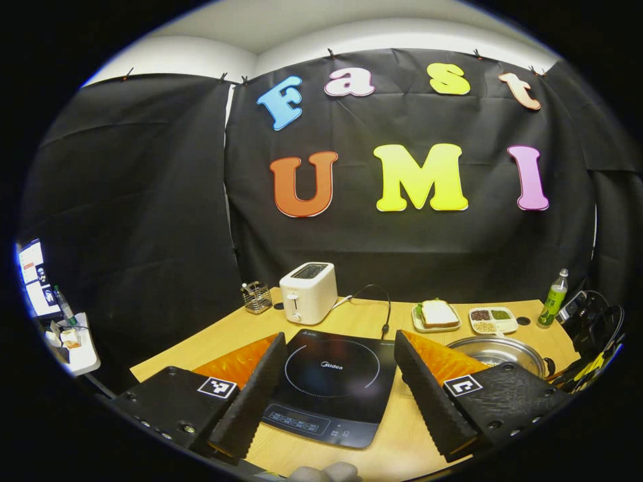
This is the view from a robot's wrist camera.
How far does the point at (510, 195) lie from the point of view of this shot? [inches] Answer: About 20.9 inches.
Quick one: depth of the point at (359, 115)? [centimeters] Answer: About 70.3 centimeters.
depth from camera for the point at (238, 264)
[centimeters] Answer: About 100.0 centimeters.
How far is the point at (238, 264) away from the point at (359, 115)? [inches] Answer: About 36.8 inches.
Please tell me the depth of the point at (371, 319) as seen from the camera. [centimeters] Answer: About 60.0 centimeters.
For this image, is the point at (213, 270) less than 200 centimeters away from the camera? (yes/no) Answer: Yes.
